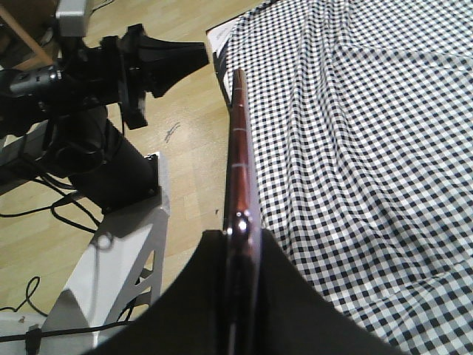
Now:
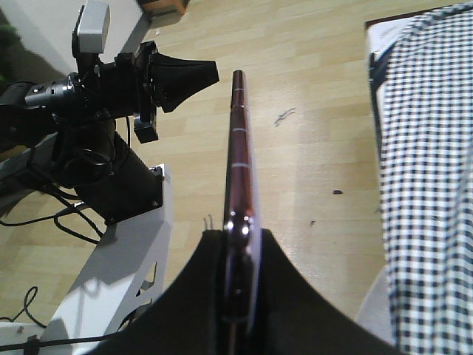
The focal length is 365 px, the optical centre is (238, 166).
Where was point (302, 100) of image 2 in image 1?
[184, 113]
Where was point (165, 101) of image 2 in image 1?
moved
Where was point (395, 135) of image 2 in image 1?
hidden
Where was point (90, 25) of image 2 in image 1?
moved
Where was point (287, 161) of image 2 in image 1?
[184, 168]
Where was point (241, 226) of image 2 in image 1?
moved
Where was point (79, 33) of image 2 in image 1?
moved
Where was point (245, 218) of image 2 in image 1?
moved
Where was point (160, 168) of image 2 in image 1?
moved
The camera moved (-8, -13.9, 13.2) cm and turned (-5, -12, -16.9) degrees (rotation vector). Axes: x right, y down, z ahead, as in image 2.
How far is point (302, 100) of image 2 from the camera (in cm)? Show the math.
Same point in image 1: (184, 113)
Lens distortion: small
Corrected for the turn = (184, 113) rotated by (5, 12, 16.9) degrees = (282, 78)
Parallax in y = 78 - 100 = -22 px
Pixels from centre = 78 - 166 = -88 px
Depth = (focal length * move down - pixels from centre * move ahead) / parallax = (365 * (-13.9) - (-88) * 13.2) / (-22) = (-5073.5 - (-1161.6)) / (-22) = -3911.9 / (-22) = 177.8 cm
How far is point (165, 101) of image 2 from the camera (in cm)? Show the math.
Same point in image 1: it moved, so can't triangulate
Depth ≈ 41.4 cm
